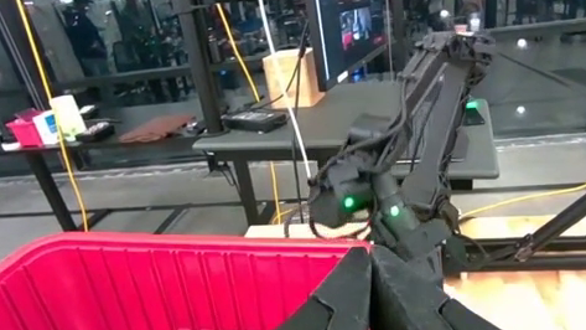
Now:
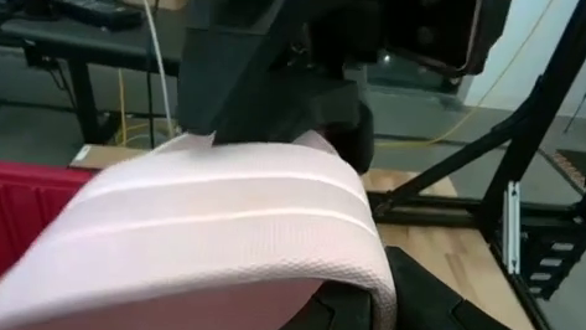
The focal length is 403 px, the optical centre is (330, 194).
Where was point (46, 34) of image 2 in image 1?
[221, 144]
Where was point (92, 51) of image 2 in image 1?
[252, 151]
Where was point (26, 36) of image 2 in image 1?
[208, 149]
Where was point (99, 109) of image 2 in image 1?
[258, 200]
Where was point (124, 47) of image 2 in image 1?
[275, 143]
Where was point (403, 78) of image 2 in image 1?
[540, 125]
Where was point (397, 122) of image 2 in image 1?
[544, 171]
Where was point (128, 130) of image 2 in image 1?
[282, 215]
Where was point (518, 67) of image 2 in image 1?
out of view
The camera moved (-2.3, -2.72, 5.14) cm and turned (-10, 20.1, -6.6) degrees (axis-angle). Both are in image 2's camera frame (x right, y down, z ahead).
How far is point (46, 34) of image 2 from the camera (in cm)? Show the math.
In image 1: (221, 144)
Lens distortion: small
Corrected for the turn = (221, 144) rotated by (10, -20.1, 6.6) degrees = (49, 28)
Shift in y = 28 − 34 = -6 px, too small to triangulate
Depth ≈ 81.6 cm
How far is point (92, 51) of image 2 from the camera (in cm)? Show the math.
In image 1: (252, 151)
Lens distortion: small
Corrected for the turn = (252, 151) rotated by (10, -20.1, 6.6) degrees = (92, 45)
Shift in y = 45 − 51 = -6 px, too small to triangulate
Depth ≈ 82.6 cm
